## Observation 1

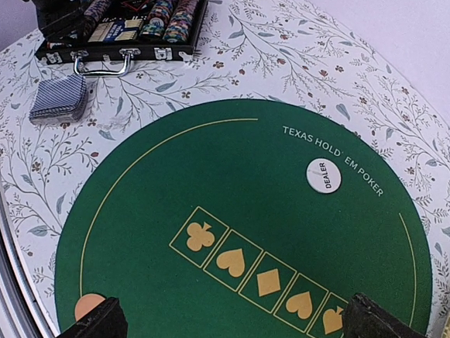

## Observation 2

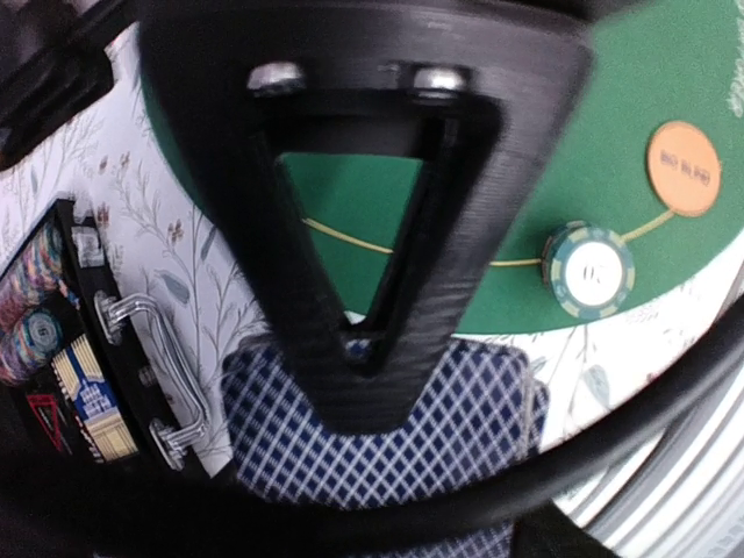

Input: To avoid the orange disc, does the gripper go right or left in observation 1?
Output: Right
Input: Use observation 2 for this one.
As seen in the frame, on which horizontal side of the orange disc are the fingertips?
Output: Left
